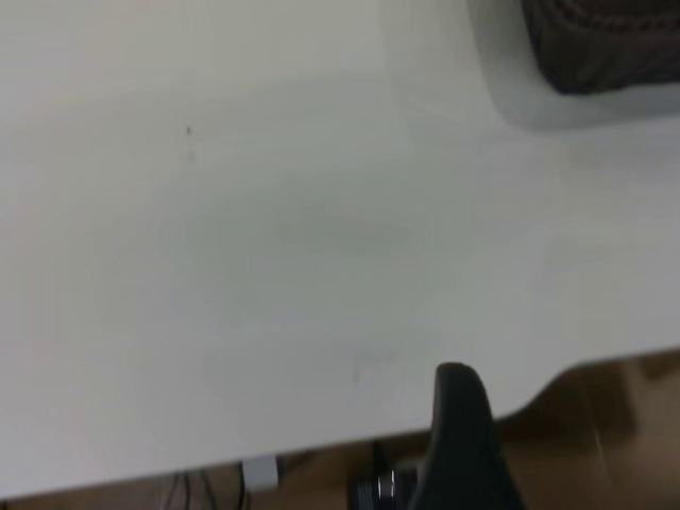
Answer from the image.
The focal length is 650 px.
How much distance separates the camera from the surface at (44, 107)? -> ~48.9 centimetres
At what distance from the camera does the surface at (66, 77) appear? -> ~49.6 centimetres
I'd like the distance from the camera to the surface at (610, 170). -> ~46.2 centimetres
